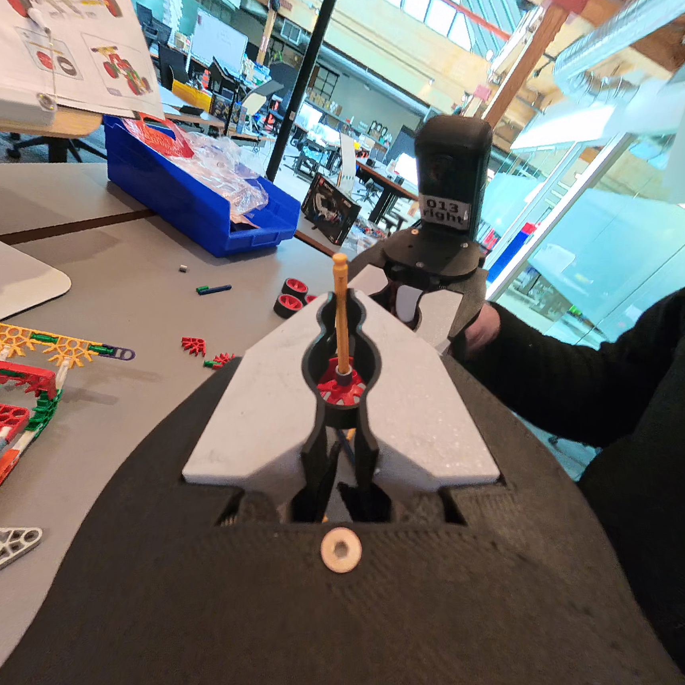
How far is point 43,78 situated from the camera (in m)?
0.258

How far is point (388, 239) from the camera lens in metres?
0.252

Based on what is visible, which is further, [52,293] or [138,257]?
[138,257]

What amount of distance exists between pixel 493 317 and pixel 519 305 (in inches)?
178.52

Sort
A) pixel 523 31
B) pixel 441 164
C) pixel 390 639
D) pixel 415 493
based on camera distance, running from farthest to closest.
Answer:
pixel 523 31 → pixel 441 164 → pixel 415 493 → pixel 390 639

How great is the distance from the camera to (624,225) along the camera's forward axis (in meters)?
2.849

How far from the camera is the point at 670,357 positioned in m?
0.314

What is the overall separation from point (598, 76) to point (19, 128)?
5767 mm

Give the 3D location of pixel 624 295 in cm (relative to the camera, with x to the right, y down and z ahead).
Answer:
(228.0, -38.8, 257.5)

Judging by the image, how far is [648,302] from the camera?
2.381 m

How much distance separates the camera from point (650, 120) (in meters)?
2.942

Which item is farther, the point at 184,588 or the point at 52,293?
the point at 52,293

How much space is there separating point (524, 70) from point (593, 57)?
1.875ft

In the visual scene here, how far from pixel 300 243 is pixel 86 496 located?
2.114 feet

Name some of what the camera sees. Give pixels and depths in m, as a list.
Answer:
- rod (339, 275): 0.132 m
- wheel (340, 390): 0.167 m
- blue bin (193, 201): 0.498 m

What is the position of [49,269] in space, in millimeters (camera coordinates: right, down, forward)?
(-321, -81, 349)

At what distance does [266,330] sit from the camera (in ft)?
1.483

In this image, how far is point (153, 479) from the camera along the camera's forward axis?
0.211 feet
